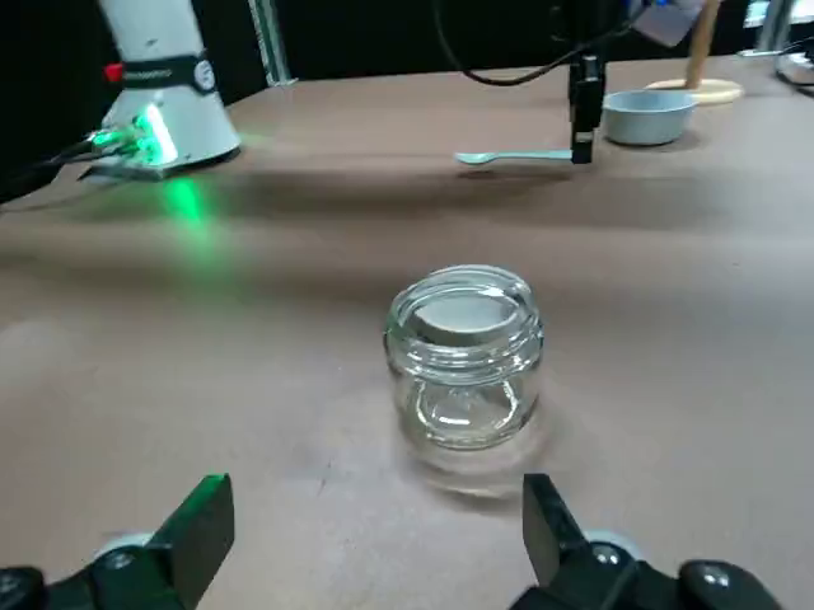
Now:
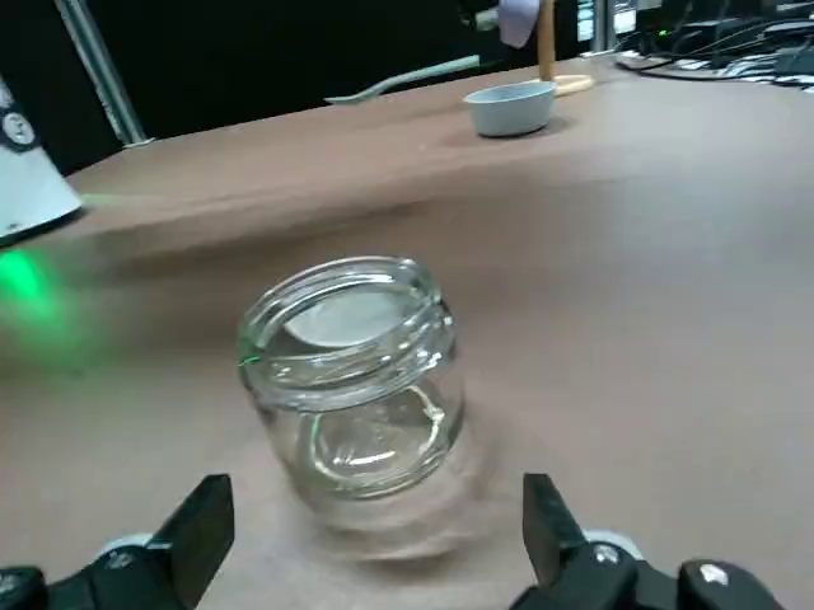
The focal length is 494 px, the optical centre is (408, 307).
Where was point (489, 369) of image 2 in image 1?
[563, 373]
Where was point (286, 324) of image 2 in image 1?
[419, 309]
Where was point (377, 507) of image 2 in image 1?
[458, 456]
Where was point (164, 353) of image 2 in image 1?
[309, 300]
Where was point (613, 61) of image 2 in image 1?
[774, 68]
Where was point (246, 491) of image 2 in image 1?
[366, 421]
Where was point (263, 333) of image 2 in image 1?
[403, 314]
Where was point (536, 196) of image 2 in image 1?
[645, 219]
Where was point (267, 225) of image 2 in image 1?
[396, 197]
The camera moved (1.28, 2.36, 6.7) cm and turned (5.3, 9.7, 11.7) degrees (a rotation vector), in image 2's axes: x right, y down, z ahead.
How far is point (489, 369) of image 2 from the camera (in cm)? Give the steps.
In image 1: (563, 373)
Lens distortion: small
Without the rotation = (563, 373) rotated by (-5.3, -9.7, -11.7) degrees = (491, 393)
Disparity in y = 393 - 369 = 24 px
Pixels from centre = 393 - 307 = 86 px
Depth = (focal length * move down - pixels from centre * move ahead) / disparity = (494 * 2.36 - 86 * 6.7) / 24 = (1165.84 - 576.2) / 24 = 589.64 / 24 = 24.6 cm
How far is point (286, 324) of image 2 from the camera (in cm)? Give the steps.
In image 1: (419, 309)
Lens distortion: small
Without the rotation = (419, 309) rotated by (-5.3, -9.7, -11.7) degrees = (340, 361)
Disparity in x = 340 - 286 = 54 px
Pixels from centre = 340 - 408 = -68 px
Depth = (focal length * move right - pixels from centre * move ahead) / disparity = (494 * 1.28 - (-68) * 6.7) / 54 = (632.32 - (-455.6)) / 54 = 1087.92 / 54 = 20.1 cm
